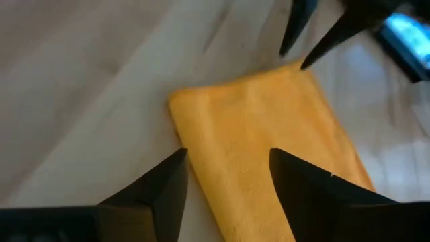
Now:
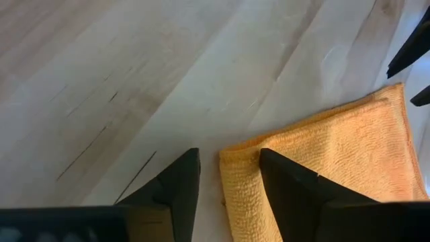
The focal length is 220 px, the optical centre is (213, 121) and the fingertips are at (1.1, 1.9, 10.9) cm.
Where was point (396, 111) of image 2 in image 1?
[303, 76]
